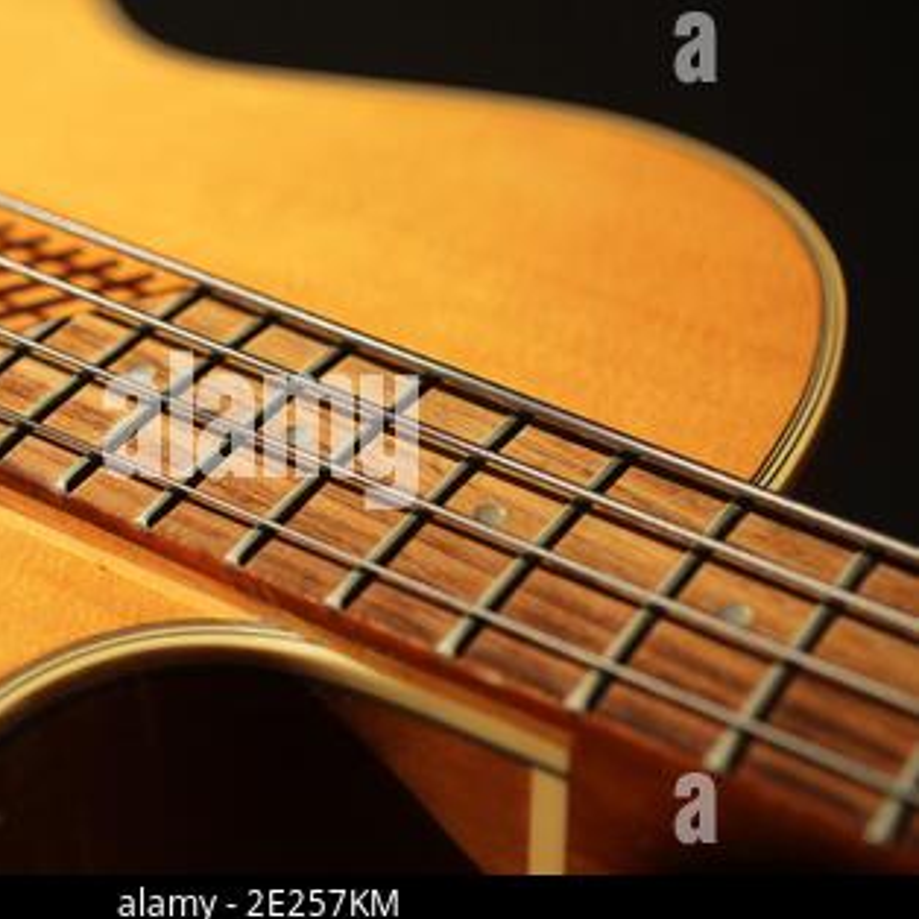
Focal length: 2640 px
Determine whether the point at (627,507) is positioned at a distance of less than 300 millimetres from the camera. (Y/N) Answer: N
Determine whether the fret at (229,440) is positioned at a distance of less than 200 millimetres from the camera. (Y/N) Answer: N
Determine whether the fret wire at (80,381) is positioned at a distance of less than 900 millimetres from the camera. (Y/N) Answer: Y
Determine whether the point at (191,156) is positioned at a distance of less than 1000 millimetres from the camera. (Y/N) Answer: Y
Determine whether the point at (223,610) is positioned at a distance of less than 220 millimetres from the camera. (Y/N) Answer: N
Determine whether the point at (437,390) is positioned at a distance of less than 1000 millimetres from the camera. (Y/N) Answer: Y
